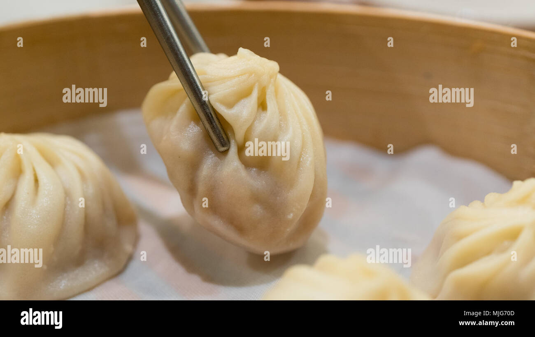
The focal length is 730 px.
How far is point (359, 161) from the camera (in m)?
0.23
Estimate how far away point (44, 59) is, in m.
0.22
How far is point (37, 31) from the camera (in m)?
0.22
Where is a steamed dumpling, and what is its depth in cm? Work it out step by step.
Pixel: (237, 175)
Edges: (192, 58), (299, 245)
Span in pixels = sqrt((299 - 192)^2 + (245 - 58)^2) = 215 px
Actual span ≈ 5.2 cm
Distance from the camera = focal length * actual span / span in pixels = 730 * 5.2 / 215 = 17.7 cm
